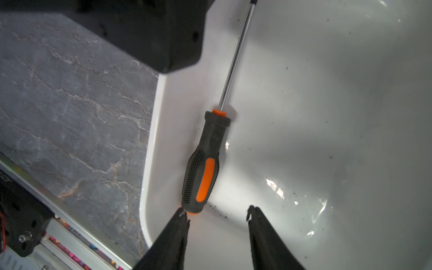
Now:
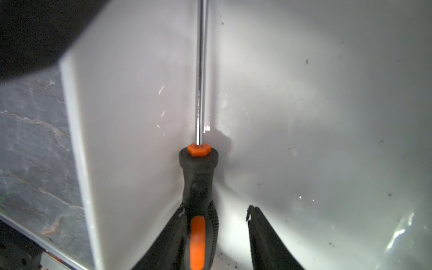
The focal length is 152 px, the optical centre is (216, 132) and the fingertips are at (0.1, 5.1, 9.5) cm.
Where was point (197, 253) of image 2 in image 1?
[204, 185]
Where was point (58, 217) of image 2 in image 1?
[79, 180]
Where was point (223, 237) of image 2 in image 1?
[219, 191]
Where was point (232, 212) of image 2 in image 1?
[227, 170]
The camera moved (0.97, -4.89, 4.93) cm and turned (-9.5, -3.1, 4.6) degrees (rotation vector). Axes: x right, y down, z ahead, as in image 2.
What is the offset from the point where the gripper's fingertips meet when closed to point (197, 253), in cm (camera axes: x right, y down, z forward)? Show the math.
In image 1: (204, 185)
Lens distortion: small
Corrected for the turn = (204, 185) rotated by (9.5, 3.1, -4.6) degrees = (216, 158)
Shift in y = 158 − 253 = -95 px
Pixels from centre = 158 − 132 = 26 px
Depth = (focal length × move down − pixels from centre × move ahead) / shift = (152 × (-4.89) − 26 × 4.93) / (-95) = (-743.28 − 128.18) / (-95) = -871.46 / (-95) = 9.2 cm
Right of the camera ≈ -1.1 cm
Down from the camera ≈ 6.8 cm
From the fingertips = (right, down, depth) − fingertips = (-1.1, 6.8, 9.2) − (0.1, 5.1, 9.5) = (-1.2, 1.7, -0.3) cm
Between the fingers? maybe
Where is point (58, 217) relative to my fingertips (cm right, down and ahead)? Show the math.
In image 1: (79, 180)
Lens distortion: small
Corrected for the turn = (79, 180) rotated by (9.5, 3.1, -4.6) degrees = (101, 161)
Shift in y = 161 − 217 = -56 px
Pixels from centre = 161 − 132 = 29 px
Depth = (focal length × move down − pixels from centre × move ahead) / shift = (152 × (-4.89) − 29 × 4.93) / (-56) = (-743.28 − 142.97) / (-56) = -886.25 / (-56) = 15.8 cm
Right of the camera ≈ -16.5 cm
Down from the camera ≈ 8.3 cm
From the fingertips = (right, down, depth) − fingertips = (-16.5, 8.3, 15.8) − (0.1, 5.1, 9.5) = (-16.6, 3.2, 6.3) cm
Between the fingers? no
